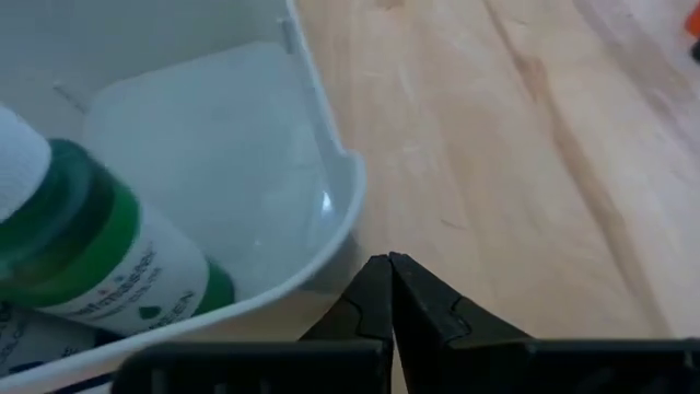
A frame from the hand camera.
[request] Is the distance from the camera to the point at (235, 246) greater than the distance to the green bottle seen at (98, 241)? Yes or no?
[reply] Yes
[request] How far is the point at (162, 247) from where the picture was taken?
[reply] About 3.8 in
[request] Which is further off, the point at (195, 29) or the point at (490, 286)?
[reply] The point at (195, 29)
